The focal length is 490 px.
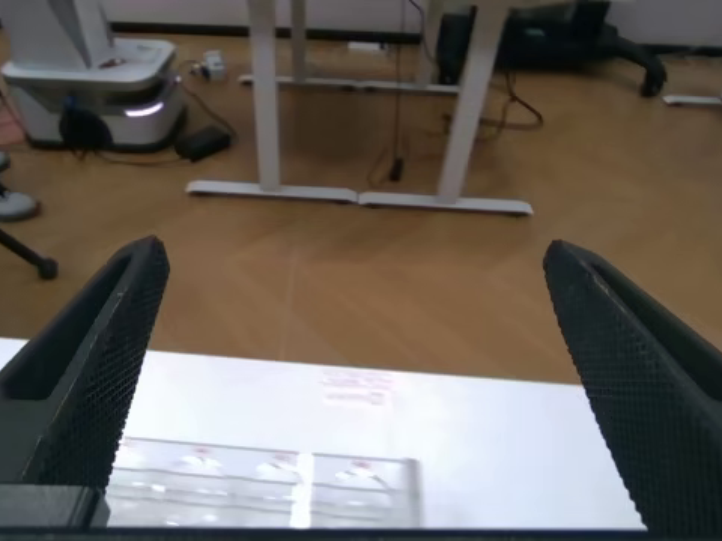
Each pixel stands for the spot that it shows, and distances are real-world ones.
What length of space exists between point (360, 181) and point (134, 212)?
31.18 inches

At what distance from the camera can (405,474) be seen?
0.711 ft

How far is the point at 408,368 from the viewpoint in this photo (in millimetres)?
1213

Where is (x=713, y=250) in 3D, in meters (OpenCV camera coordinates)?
(1.121, -0.064, 1.648)

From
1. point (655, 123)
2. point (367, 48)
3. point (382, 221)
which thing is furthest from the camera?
point (367, 48)

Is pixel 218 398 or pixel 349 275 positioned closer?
pixel 218 398

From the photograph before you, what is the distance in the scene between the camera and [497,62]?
264.8 cm

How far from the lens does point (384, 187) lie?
1.779 m

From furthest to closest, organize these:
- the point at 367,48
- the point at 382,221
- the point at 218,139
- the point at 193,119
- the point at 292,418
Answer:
the point at 367,48
the point at 193,119
the point at 218,139
the point at 382,221
the point at 292,418

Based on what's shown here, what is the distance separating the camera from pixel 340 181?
5.851 ft

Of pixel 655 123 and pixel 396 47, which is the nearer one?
pixel 655 123

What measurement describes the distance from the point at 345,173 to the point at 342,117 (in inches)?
17.36

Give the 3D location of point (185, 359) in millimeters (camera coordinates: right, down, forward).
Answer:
(-124, 63, 335)

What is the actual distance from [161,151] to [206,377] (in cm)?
175.6

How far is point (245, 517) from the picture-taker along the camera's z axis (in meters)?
0.202

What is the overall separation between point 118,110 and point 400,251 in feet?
3.816

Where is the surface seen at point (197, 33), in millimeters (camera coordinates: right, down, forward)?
(-983, -1425, 2863)

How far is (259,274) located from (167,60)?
3.335ft

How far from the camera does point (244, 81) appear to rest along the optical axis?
2.352m

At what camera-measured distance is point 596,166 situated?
198.9 cm

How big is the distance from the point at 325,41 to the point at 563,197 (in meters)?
1.750

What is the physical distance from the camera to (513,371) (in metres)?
1.230

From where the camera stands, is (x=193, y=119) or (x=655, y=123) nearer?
(x=193, y=119)
